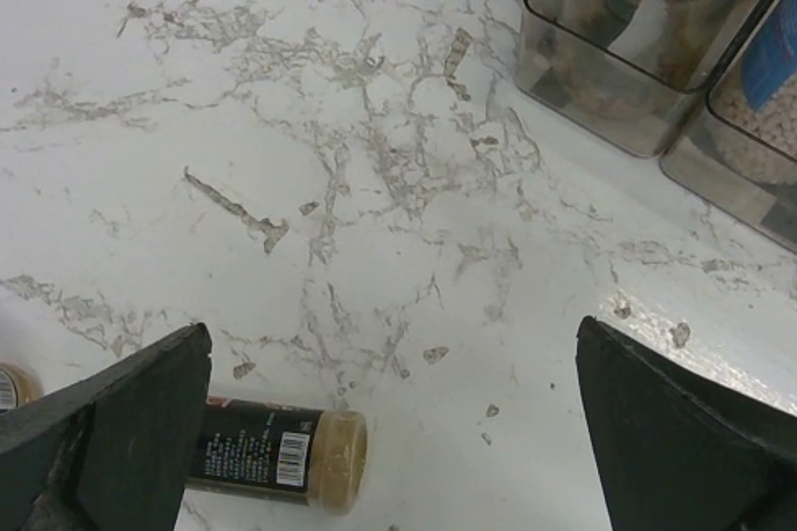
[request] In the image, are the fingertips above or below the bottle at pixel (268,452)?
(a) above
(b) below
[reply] a
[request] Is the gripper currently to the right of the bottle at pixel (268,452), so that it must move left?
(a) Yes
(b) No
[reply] a
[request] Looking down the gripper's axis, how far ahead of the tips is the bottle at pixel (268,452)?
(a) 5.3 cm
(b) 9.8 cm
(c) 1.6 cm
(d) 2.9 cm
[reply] c
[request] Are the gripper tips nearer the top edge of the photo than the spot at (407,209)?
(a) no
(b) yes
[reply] a
